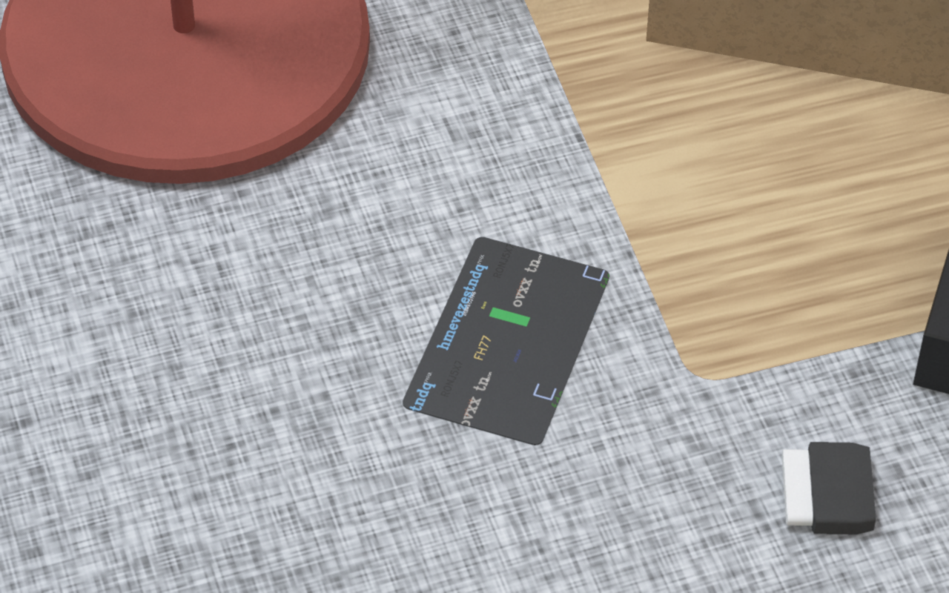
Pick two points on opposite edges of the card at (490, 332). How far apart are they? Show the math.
Physical size ~ 5.4 cm
Edges: (442, 313), (572, 366)
Apparent size = sqrt((572 - 442)**2 + (366 - 313)**2) = 140 px
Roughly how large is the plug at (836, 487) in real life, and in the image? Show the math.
Physical size ~ 3.1 cm
Edges: (784, 491), (872, 485)
Apparent size = sqrt((872 - 784)**2 + (491 - 485)**2) = 88 px
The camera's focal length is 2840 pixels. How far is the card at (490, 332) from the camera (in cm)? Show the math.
Depth = focal length * physical size / apparent size = 2840 * 5.4 / 140 = 109.5 cm
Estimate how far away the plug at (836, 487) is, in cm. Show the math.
Depth = focal length * physical size / apparent size = 2840 * 3.1 / 88 = 100.0 cm
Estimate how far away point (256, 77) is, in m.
1.120
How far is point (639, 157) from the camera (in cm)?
111.4
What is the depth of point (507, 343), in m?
1.055
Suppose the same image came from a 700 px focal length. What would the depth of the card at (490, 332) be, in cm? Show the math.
Depth = focal length * physical size / apparent size = 700 * 5.4 / 140 = 27.0 cm
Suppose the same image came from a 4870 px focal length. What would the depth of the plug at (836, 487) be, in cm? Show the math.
Depth = focal length * physical size / apparent size = 4870 * 3.1 / 88 = 171.6 cm
